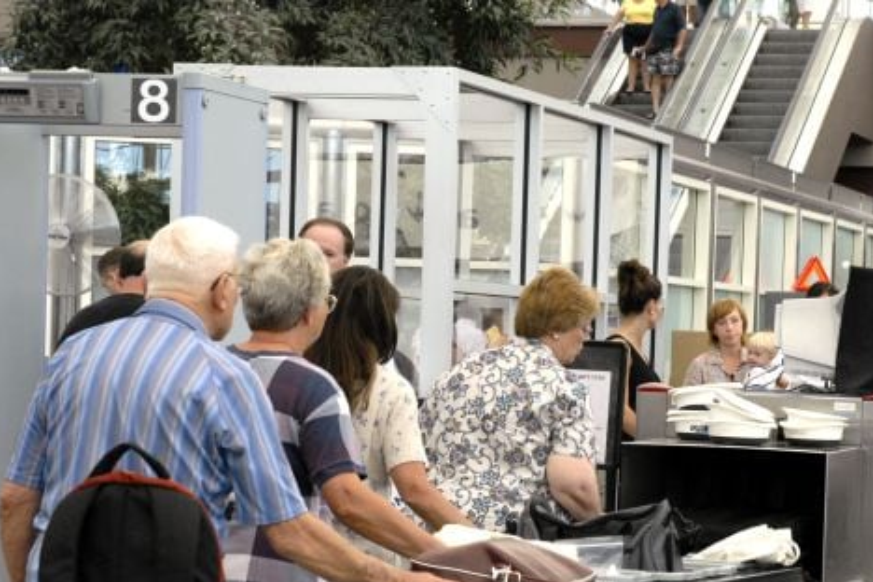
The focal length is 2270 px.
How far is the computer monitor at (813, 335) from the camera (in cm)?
771.5
